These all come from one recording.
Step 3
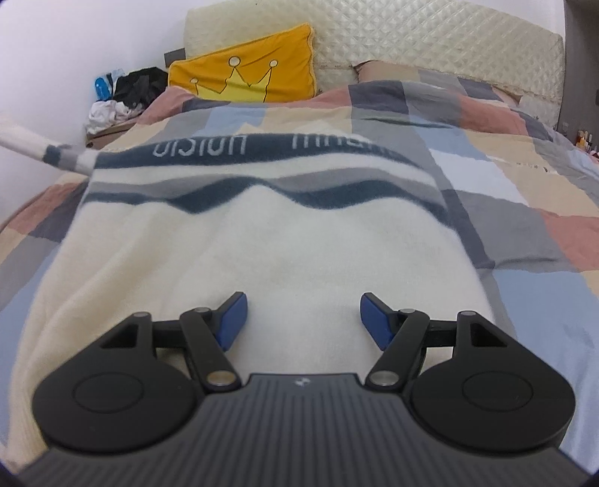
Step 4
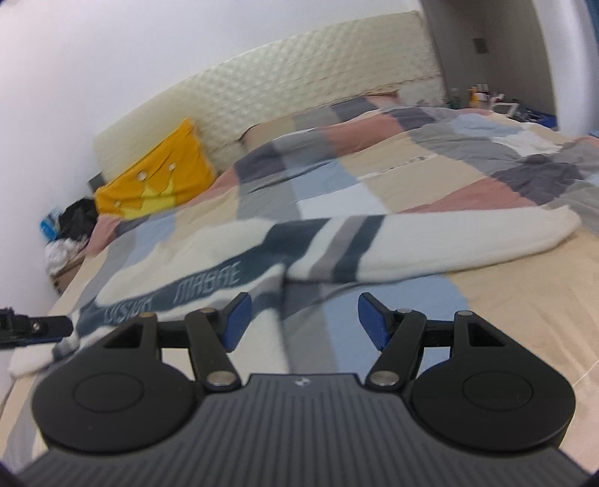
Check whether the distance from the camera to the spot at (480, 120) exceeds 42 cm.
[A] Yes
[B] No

A

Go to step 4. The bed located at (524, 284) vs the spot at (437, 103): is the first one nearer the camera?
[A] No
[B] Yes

B

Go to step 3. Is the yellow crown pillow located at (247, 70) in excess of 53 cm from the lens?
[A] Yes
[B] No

A

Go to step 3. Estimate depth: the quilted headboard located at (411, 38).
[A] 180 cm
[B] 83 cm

B

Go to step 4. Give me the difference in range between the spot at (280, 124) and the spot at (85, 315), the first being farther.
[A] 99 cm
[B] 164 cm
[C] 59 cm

C

